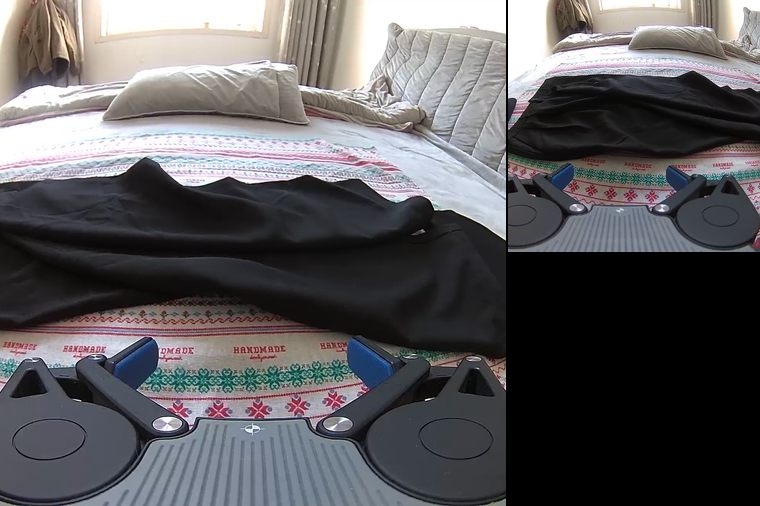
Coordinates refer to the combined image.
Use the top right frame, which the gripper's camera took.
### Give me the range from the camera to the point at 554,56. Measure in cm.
89.5 centimeters.

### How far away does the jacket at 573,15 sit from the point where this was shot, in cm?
148.7 centimeters.

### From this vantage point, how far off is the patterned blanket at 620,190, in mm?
181 millimeters.

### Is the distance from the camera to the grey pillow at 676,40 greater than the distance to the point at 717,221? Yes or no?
Yes.

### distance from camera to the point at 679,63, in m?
0.568 meters.

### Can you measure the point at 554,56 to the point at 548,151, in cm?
100.8 centimeters.

